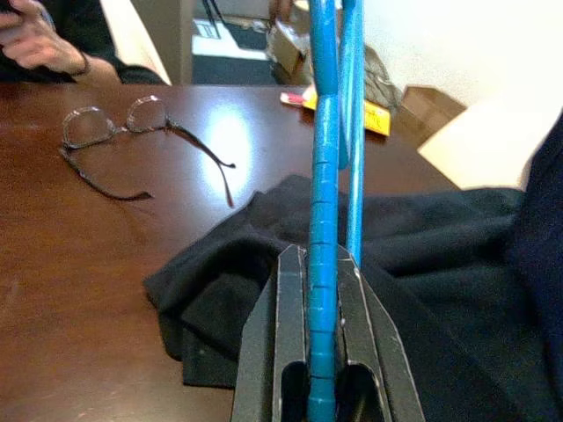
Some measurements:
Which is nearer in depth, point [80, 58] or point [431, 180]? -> Point [431, 180].
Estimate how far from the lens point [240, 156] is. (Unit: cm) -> 41.8cm.
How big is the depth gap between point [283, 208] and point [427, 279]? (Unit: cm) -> 11.6cm.
